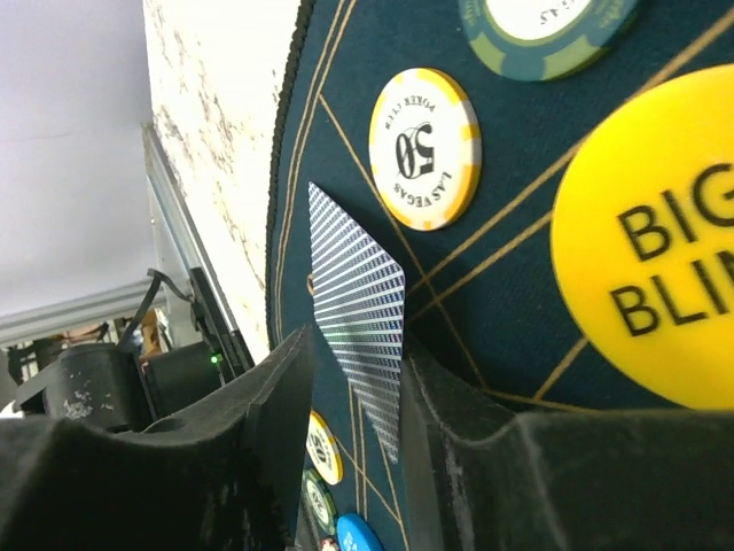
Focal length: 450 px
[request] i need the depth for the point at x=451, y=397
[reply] 3.4 inches
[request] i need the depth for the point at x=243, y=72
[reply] 8.6 inches
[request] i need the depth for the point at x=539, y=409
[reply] 4.1 inches
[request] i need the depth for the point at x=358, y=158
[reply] 5.6 inches
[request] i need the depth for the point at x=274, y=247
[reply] 8.9 inches
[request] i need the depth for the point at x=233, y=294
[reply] 13.7 inches
